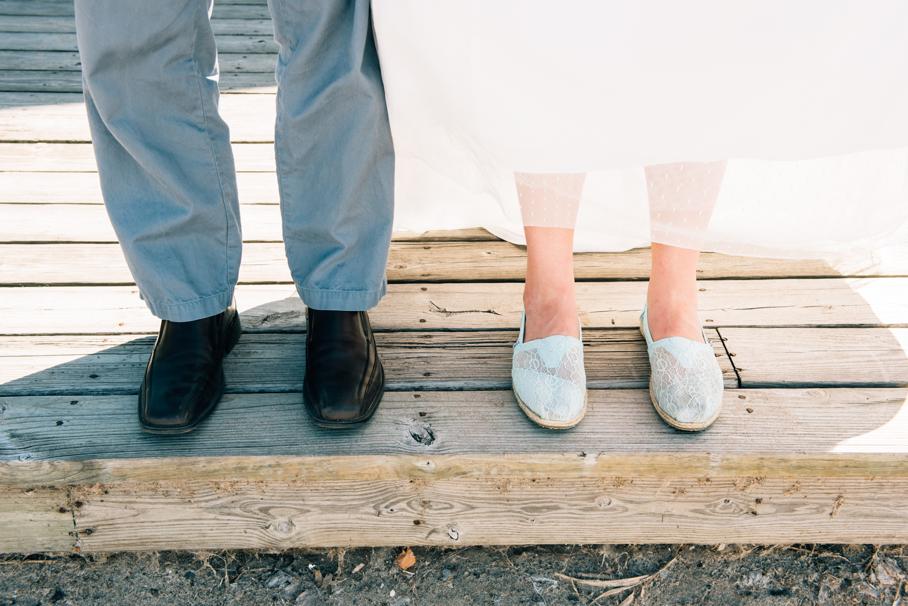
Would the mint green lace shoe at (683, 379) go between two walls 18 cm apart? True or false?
true
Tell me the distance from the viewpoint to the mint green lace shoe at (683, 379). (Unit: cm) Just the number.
94.7
